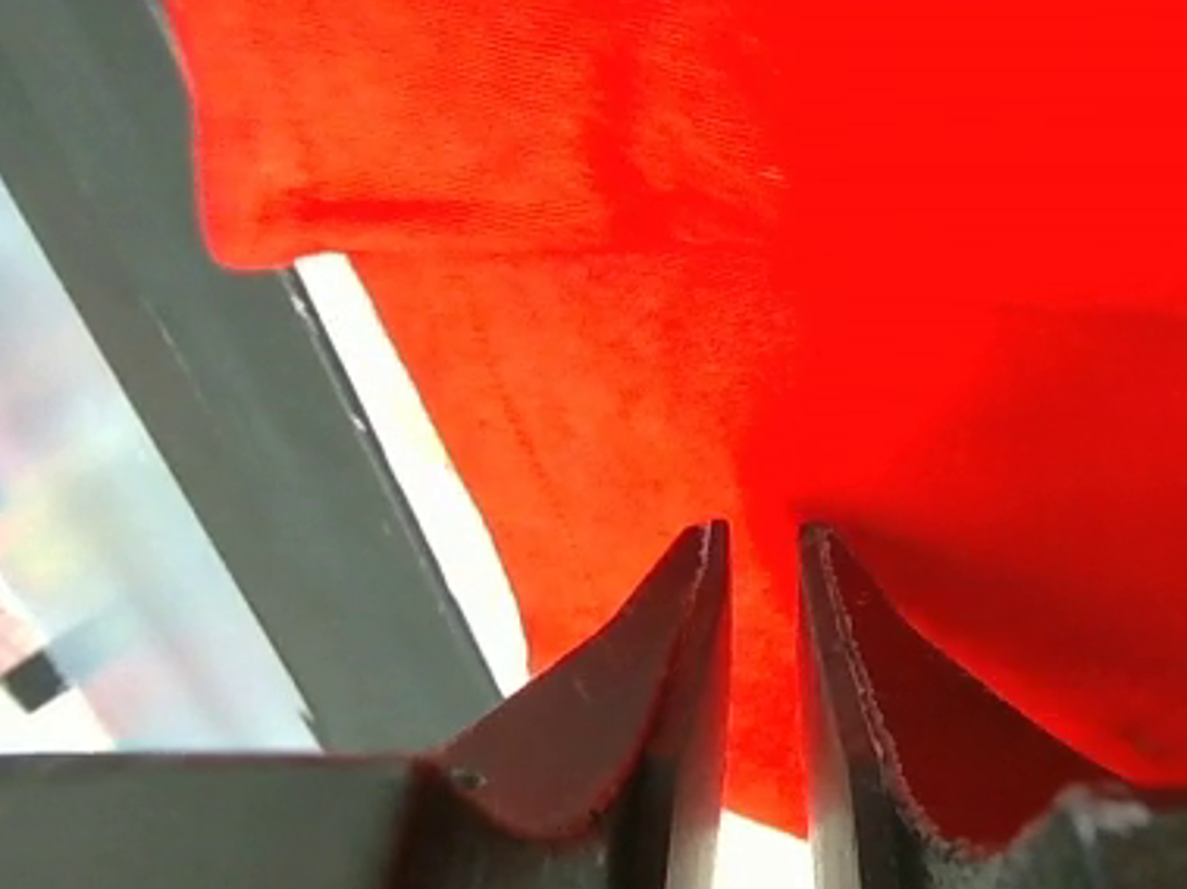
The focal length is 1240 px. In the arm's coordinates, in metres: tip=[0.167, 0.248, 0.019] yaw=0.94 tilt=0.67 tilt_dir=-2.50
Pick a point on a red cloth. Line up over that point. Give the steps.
Red cloth: at (1104, 123)
Where the gripper would land: (796, 520)
Offset right in the picture ≈ 0.027 m
Offset up in the picture ≈ 0.061 m
Picture right, in the arm's axes = (cos(yaw), sin(yaw)) = (cos(0.94), sin(0.94)) = (0.590, 0.808)
Picture up, in the arm's axes = (-sin(yaw), cos(yaw)) = (-0.808, 0.590)
Move = offset right × picture right + offset up × picture up = 0.027 × (0.590, 0.808) + 0.061 × (-0.808, 0.590) = (-0.033, 0.058) m
New position = tip + move = (0.167, 0.248) + (-0.033, 0.058) = (0.134, 0.306) m
Length of the move = √((-0.033)² + 0.058²) = 0.067 m
Lined up before the move (within 0.02 m)? 0.067 ≥ 0.02, so no
